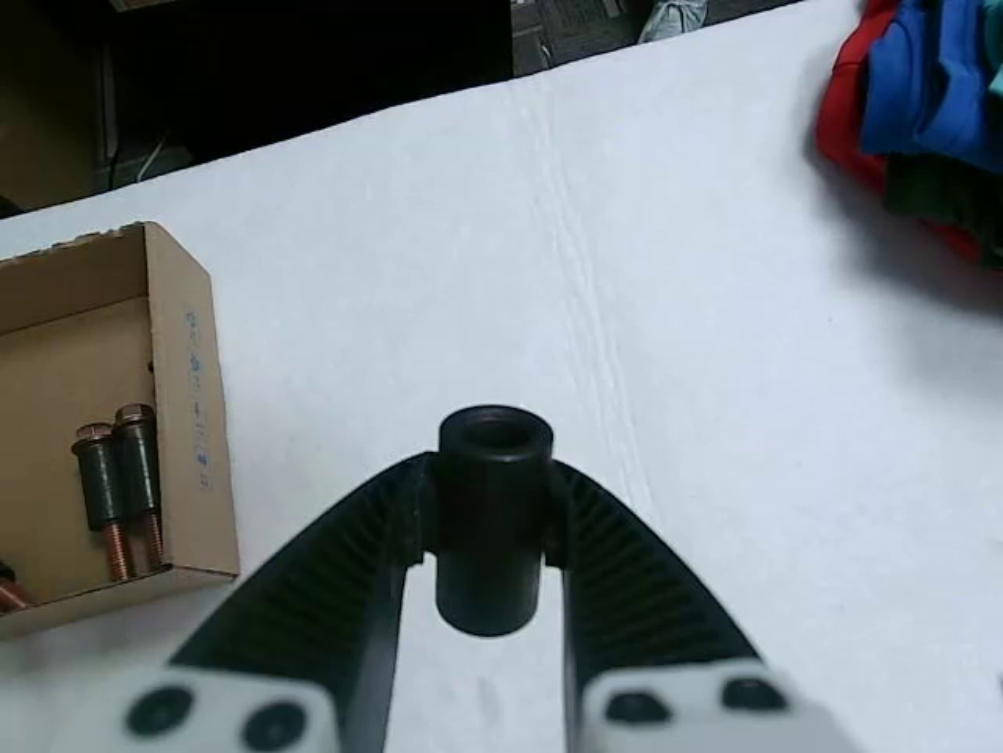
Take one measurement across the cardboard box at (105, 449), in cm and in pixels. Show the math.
Actual span ≈ 16.0 cm
Endpoints: (86, 238), (120, 605)
Span in the image = sqrt((120 - 86)^2 + (605 - 238)^2) = 369 px
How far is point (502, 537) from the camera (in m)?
0.116
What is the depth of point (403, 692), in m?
0.284
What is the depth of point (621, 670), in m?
0.078
